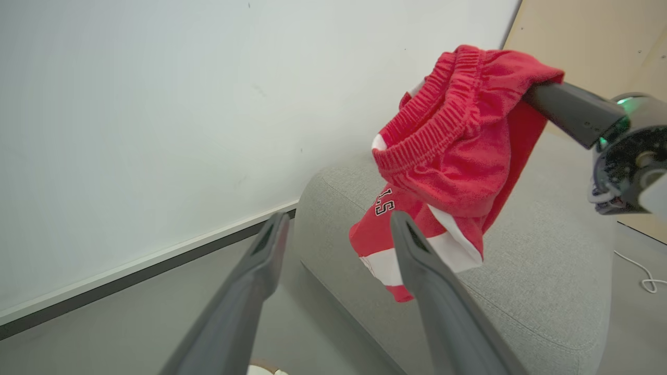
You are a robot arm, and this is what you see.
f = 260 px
As the crow flies, the seat at x=547, y=260 to the shorts at x=459, y=157 is 0.34m.
The distance between the lens and the shorts at x=459, y=157 is 0.17m.
Measured from the camera, the farther of the seat at x=547, y=260 and the spot at x=92, y=314 is the spot at x=92, y=314.
The scene depth at the spot at x=99, y=185 is 0.47m.
The camera is separated from the spot at x=180, y=22 by 0.44m.
Between the spot at x=395, y=128 and the spot at x=281, y=152, the greater distance from the camera belongs to the spot at x=281, y=152.
The spot at x=354, y=74 is at a depth of 0.77m.
